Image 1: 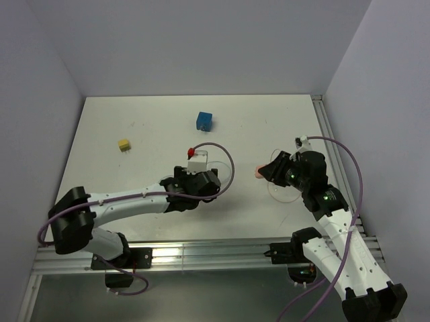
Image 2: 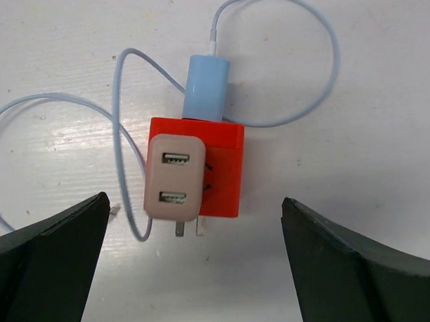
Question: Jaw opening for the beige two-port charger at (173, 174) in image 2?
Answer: 27 millimeters

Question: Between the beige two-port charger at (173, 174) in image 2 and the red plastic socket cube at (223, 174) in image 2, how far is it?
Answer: 50 millimeters

